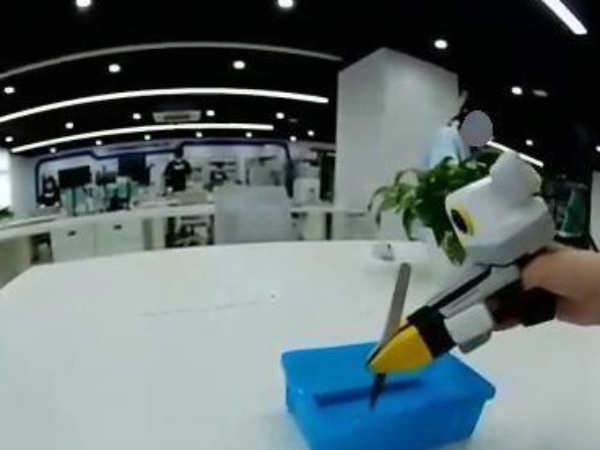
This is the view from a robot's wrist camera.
The container located at (x=389, y=419) and point (x=257, y=163) differ in depth, and the closer of them is the container located at (x=389, y=419).
Point (x=522, y=395) and point (x=257, y=90) differ in depth, and the closer of them is point (x=522, y=395).
Point (x=46, y=197) and point (x=119, y=354) differ in depth, and the closer of them is point (x=119, y=354).
Point (x=412, y=387) and point (x=122, y=103) differ in depth, and the closer of them is point (x=412, y=387).
The estimated distance from the container located at (x=389, y=419) to point (x=122, y=103) is 580 centimetres.
